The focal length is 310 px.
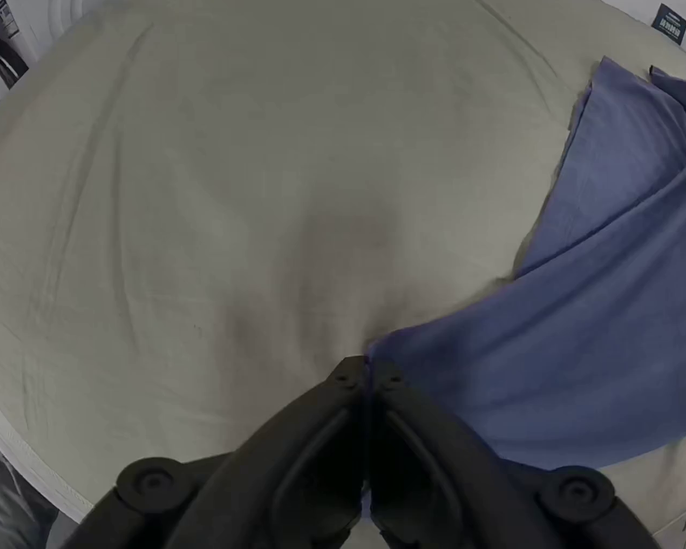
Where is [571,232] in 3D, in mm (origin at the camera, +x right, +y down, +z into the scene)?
(135, -21, 147)

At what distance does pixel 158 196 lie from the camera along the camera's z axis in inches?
6.32

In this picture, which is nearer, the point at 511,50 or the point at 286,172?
the point at 286,172

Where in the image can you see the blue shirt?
[636, 310]

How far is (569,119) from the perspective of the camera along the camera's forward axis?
0.174 meters

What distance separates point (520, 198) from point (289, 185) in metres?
0.130

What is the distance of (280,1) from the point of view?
0.829 ft

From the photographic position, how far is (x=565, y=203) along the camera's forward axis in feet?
0.499

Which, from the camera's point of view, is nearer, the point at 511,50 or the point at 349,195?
the point at 349,195

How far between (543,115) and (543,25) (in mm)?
244

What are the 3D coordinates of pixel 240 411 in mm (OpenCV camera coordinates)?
(-46, 61, 125)

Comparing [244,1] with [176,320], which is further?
[244,1]

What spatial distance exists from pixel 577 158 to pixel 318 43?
22.7cm

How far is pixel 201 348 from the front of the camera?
0.438 ft

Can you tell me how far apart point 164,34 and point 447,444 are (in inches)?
16.99

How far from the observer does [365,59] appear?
0.649 ft

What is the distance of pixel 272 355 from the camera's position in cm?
13.3

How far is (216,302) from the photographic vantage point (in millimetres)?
140
